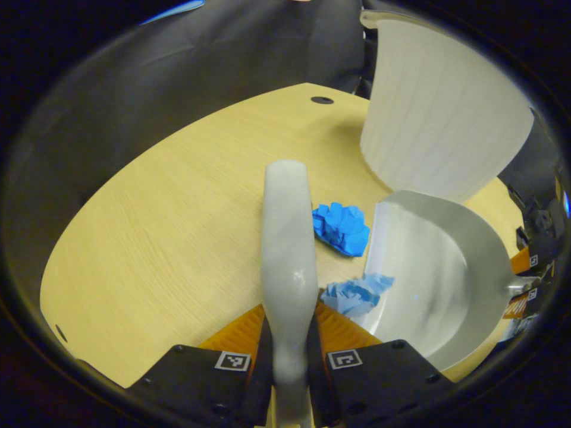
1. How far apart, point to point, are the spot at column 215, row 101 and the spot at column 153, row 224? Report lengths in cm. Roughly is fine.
Estimated: 31 centimetres.
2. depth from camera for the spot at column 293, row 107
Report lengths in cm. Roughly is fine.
I'd say 33 centimetres.
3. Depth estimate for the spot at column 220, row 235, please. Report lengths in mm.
Its depth is about 173 millimetres.
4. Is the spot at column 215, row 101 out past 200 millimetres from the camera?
yes
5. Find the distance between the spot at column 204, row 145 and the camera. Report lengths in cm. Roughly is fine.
About 26 centimetres.
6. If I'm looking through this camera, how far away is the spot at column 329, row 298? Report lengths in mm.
I'd say 139 millimetres.
